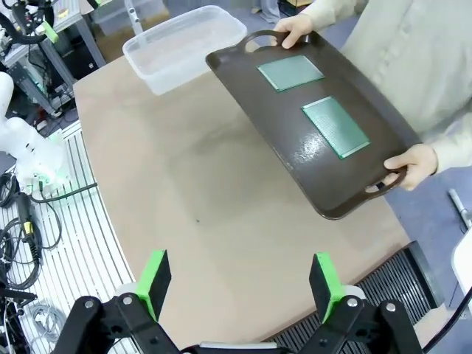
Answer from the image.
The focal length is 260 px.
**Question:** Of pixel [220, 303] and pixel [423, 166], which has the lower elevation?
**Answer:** Pixel [220, 303] is lower.

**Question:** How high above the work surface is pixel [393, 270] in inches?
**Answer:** Its height is 0.7 inches.

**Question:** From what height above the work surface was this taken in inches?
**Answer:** The camera is at 22.0 inches.

